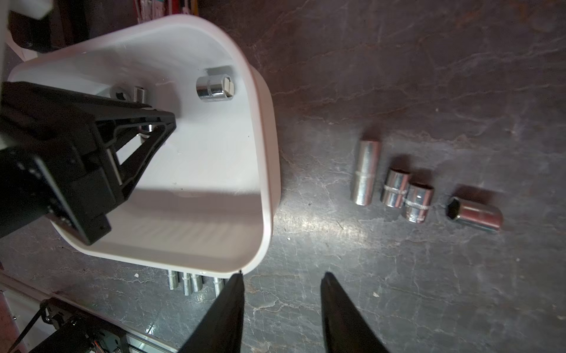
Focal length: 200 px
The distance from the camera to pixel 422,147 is 14.8 centimeters.
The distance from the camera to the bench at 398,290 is 18.5 centimeters.
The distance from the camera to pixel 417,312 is 18.5 centimeters.
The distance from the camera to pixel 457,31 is 12.6 centimeters.
